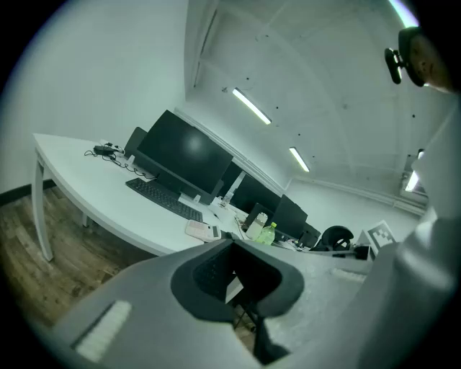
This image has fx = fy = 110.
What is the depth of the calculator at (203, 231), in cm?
44.9
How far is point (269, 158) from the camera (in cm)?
367.3
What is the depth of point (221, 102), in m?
2.95
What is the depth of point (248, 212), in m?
1.17
